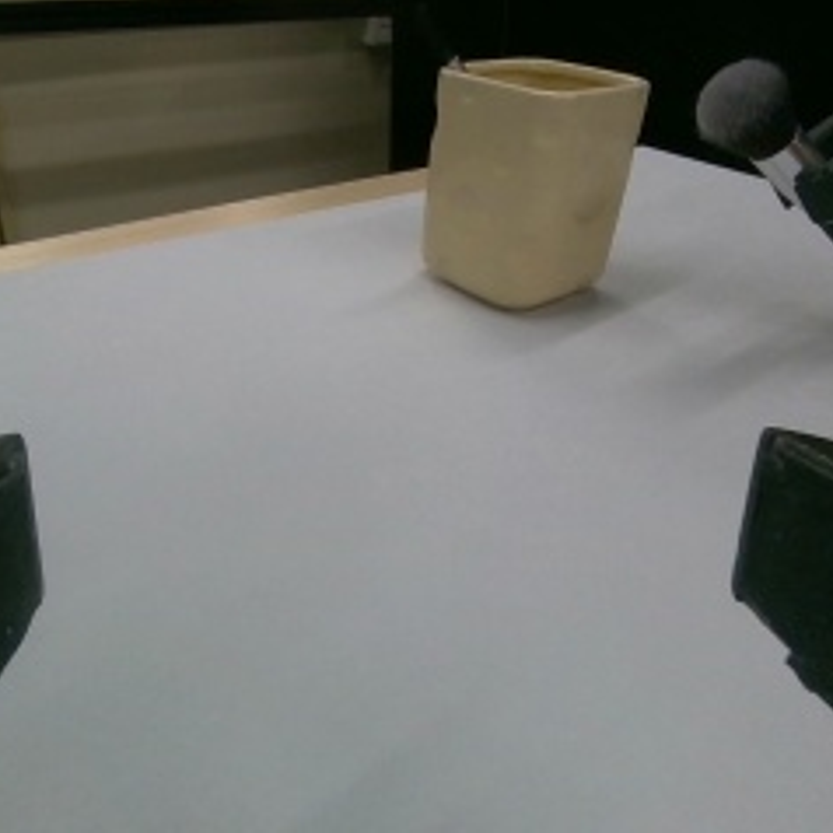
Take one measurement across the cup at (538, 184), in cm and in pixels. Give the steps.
Real size ~ 9.6 cm
Edge pixels: (428, 171), (619, 194)
Size in the image = sqrt((619 - 428)**2 + (194 - 171)**2) = 192 px
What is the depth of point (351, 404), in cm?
31.6
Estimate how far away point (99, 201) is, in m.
1.556
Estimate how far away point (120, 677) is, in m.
0.203
